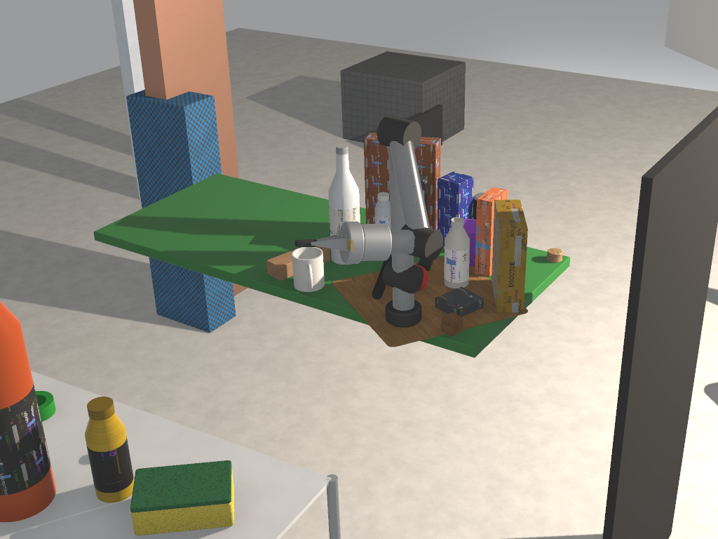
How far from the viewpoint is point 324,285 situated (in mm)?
2346

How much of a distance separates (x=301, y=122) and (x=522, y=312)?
388.5cm

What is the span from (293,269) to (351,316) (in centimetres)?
19.3

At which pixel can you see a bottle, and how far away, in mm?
[342,198], 2362 mm

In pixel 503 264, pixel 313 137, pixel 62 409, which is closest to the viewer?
pixel 62 409

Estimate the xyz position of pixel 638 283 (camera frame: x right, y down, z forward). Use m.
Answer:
(0.513, 0.025, 1.781)

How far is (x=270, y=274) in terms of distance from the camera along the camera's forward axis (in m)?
2.400

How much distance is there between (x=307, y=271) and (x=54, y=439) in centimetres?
107.8

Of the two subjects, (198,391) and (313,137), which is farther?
(313,137)

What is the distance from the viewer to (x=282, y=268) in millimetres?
2365

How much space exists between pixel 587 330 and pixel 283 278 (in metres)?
1.604

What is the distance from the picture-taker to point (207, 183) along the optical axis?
9.746ft

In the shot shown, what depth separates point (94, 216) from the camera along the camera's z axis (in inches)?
184.26

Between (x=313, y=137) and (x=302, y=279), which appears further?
(x=313, y=137)

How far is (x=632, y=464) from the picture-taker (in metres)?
2.049

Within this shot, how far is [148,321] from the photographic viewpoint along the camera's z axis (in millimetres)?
3747

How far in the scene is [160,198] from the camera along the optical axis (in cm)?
350.1

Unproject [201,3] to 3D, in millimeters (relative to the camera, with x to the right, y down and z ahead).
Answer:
(-547, -924, 3366)
